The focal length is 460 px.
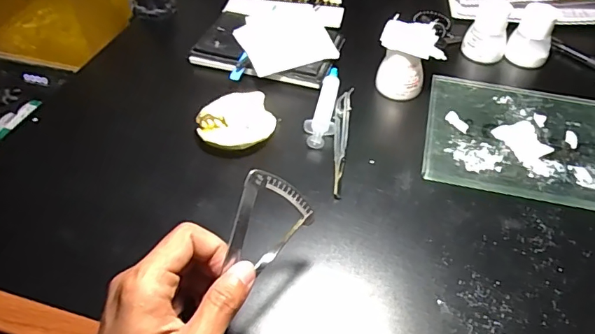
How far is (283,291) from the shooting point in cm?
35.3

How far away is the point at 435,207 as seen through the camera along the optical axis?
397 millimetres

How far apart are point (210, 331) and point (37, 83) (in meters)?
0.631

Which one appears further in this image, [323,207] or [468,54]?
[468,54]

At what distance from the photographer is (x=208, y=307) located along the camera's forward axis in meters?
0.278

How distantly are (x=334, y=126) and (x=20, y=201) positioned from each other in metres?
0.352

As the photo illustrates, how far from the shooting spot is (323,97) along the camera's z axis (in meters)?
0.478

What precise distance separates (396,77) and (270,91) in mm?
136

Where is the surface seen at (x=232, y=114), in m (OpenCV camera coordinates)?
(-0.058, -0.048, 0.428)

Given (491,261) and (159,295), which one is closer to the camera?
(159,295)

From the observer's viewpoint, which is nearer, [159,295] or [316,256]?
[159,295]

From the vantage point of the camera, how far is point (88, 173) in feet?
2.022

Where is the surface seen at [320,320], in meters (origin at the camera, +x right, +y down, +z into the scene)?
(0.017, 0.111, 0.339)

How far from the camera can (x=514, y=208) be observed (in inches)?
15.38

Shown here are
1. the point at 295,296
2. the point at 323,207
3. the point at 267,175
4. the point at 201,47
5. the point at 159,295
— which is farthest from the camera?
the point at 201,47

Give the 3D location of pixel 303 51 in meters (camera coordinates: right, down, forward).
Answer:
(0.008, -0.128, 0.509)

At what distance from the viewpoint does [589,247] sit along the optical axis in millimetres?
364

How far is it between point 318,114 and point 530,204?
21.4 cm

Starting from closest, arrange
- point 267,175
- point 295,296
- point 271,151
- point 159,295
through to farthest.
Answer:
point 159,295, point 267,175, point 295,296, point 271,151

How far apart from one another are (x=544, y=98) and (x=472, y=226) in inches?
7.57

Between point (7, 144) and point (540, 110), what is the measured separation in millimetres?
528

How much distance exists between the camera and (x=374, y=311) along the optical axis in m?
0.340

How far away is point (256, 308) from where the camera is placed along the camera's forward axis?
1.132 feet
